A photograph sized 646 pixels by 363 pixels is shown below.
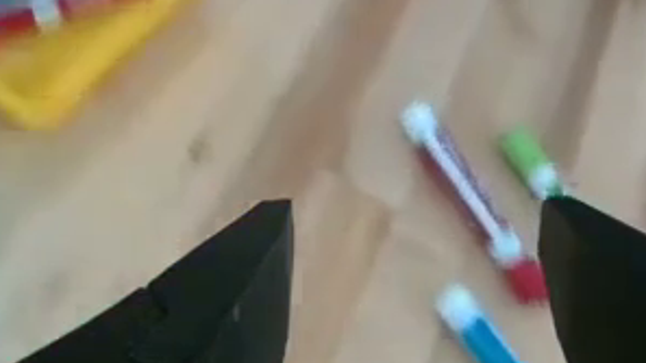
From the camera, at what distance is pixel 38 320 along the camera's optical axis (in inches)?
11.78

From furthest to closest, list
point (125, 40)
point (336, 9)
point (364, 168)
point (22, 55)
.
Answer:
1. point (336, 9)
2. point (364, 168)
3. point (22, 55)
4. point (125, 40)

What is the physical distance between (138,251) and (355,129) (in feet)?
0.420

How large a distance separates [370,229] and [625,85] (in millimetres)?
217

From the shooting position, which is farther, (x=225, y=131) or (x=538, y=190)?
(x=538, y=190)

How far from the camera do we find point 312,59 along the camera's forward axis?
0.385 m

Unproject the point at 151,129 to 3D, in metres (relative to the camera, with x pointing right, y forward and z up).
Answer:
(-0.082, 0.342, 0.026)

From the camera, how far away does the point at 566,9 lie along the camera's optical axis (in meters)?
0.463

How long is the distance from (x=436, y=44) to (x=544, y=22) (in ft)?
0.291

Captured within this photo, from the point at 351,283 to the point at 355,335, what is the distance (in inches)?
0.96

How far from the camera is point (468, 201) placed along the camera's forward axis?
0.366 meters

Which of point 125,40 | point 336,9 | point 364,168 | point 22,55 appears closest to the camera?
point 125,40

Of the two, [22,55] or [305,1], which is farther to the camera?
[305,1]

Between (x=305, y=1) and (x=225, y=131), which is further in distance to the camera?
(x=305, y=1)

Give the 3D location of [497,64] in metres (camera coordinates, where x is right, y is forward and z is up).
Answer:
(0.107, 0.425, 0.073)

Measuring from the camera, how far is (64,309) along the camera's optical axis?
30.3 centimetres

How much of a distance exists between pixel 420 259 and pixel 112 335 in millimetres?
305

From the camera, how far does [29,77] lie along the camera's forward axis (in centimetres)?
33.0

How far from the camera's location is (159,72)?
0.354 metres

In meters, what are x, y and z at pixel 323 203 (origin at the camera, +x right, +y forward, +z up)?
(0.000, 0.356, -0.010)

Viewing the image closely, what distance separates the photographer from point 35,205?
31.4 centimetres

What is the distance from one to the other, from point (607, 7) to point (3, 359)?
42.1cm

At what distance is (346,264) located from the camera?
0.349 meters
